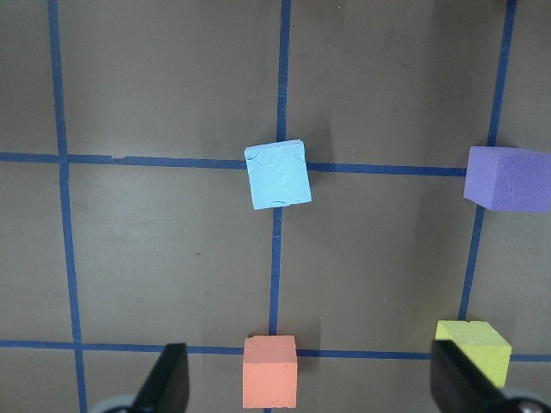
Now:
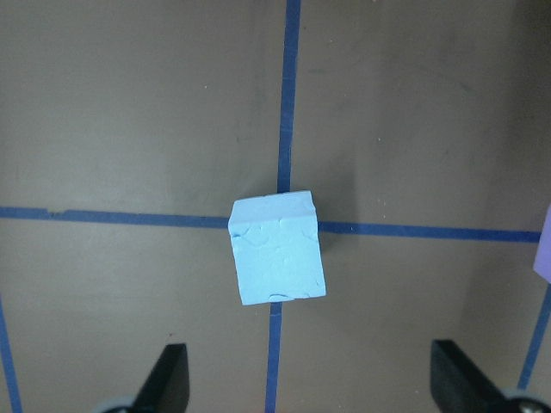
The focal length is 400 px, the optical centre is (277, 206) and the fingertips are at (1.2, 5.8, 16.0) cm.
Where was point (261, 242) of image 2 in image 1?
[266, 162]
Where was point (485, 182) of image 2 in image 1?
[423, 132]
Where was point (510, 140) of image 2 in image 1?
[438, 102]
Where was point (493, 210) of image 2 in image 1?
[431, 152]
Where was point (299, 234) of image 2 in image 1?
[292, 156]
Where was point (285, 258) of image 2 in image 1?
[283, 174]
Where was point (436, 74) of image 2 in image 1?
[383, 56]
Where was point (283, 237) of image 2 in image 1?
[281, 158]
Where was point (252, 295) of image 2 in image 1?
[261, 202]
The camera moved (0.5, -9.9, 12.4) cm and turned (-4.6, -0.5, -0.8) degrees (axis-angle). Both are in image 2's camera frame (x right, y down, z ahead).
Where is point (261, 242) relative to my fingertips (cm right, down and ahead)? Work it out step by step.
Match in image 1: (266, 162)
Lens distortion: small
With the camera's turn undone = (266, 162) rotated by (4.6, 0.5, 0.8) degrees = (270, 129)
Parallax in y = 129 - 242 = -113 px
Pixels from centre = 129 - 206 = -77 px
Depth = (focal length * move down - pixels from centre * move ahead) / parallax = (400 * (-9.9) - (-77) * 12.4) / (-113) = (-3960 - (-954.8)) / (-113) = -3005.2 / (-113) = 26.6 cm
Right of the camera = (x - centre x) * depth / focal length = (261 - 277) * 26.6 / 400 = -1.1 cm
Down from the camera = (y - centre y) * depth / focal length = (242 - 206) * 26.6 / 400 = 2.4 cm
From the fingertips = (right, down, depth) - fingertips = (-1.1, 2.4, 26.6) - (1.2, 5.8, 16.0) = (-2.3, -3.4, 10.6) cm
Would the fingertips close on that exact spot? no
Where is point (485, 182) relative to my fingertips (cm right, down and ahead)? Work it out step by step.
Match in image 1: (423, 132)
Lens distortion: small
With the camera's turn undone = (423, 132) rotated by (4.6, 0.5, 0.8) degrees = (431, 100)
Parallax in y = 100 - 182 = -82 px
Pixels from centre = 100 - 206 = -106 px
Depth = (focal length * move down - pixels from centre * move ahead) / parallax = (400 * (-9.9) - (-106) * 12.4) / (-82) = (-3960 - (-1314.4)) / (-82) = -2645.6 / (-82) = 32.3 cm
Right of the camera = (x - centre x) * depth / focal length = (485 - 277) * 32.3 / 400 = 16.8 cm
Down from the camera = (y - centre y) * depth / focal length = (182 - 206) * 32.3 / 400 = -1.9 cm
From the fingertips = (right, down, depth) - fingertips = (16.8, -1.9, 32.3) - (1.2, 5.8, 16.0) = (15.6, -7.7, 16.3) cm
Would the fingertips close on that exact spot? no
